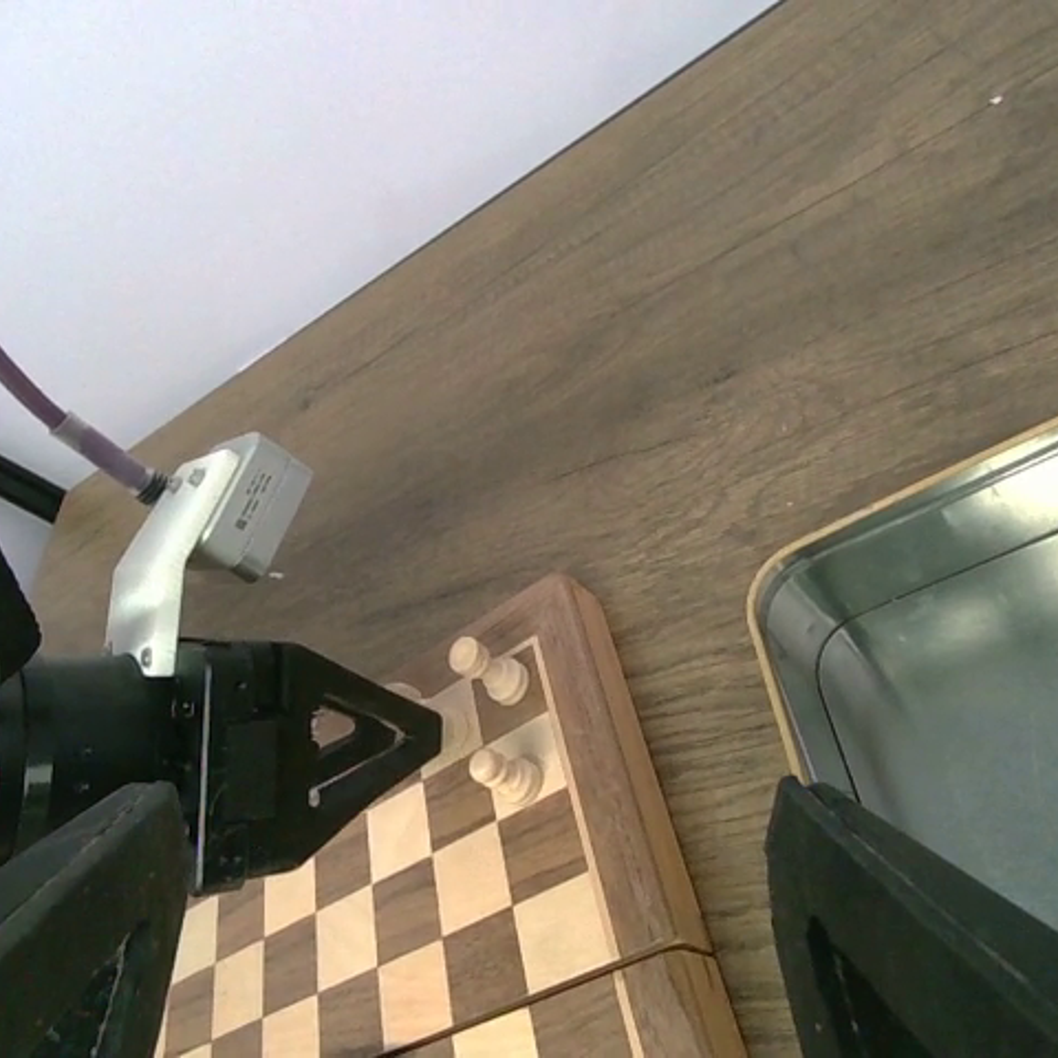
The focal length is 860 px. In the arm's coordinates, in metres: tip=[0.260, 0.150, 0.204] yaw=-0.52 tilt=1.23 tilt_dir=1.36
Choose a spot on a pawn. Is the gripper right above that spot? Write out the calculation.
Pawn: at (516, 781)
Going straight down, the gripper lands at: (974, 1050)
Offset right in the picture ≈ -0.107 m
Offset up in the picture ≈ 0.084 m
Picture right, in the arm's axes = (cos(yaw), sin(yaw)) = (cos(-0.52), sin(-0.52)) = (0.868, -0.497)
Picture up, in the arm's axes = (-sin(yaw), cos(yaw)) = (0.497, 0.868)
Move = offset right × picture right + offset up × picture up = -0.107 × (0.868, -0.497) + 0.084 × (0.497, 0.868) = (-0.051, 0.126) m
Goal = tip + move = (0.260, 0.150) + (-0.051, 0.126) = (0.209, 0.276) m
Distance to move = √((-0.051)² + 0.126²) = 0.136 m
Lined up (within 0.02 m)? 0.136 ≥ 0.02, so no
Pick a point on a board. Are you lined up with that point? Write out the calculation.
Board: at (461, 904)
Going straight down, the gripper lands at: (974, 1050)
Offset right in the picture ≈ -0.140 m
Offset up in the picture ≈ 0.051 m
Picture right, in the arm's axes = (cos(yaw), sin(yaw)) = (cos(-0.52), sin(-0.52)) = (0.868, -0.497)
Picture up, in the arm's axes = (-sin(yaw), cos(yaw)) = (0.497, 0.868)
Move = offset right × picture right + offset up × picture up = -0.140 × (0.868, -0.497) + 0.051 × (0.497, 0.868) = (-0.096, 0.114) m
Goal = tip + move = (0.260, 0.150) + (-0.096, 0.114) = (0.164, 0.264) m
Distance to move = √((-0.096)² + 0.114²) = 0.149 m
Lined up (within 0.02 m)? 0.149 ≥ 0.02, so no
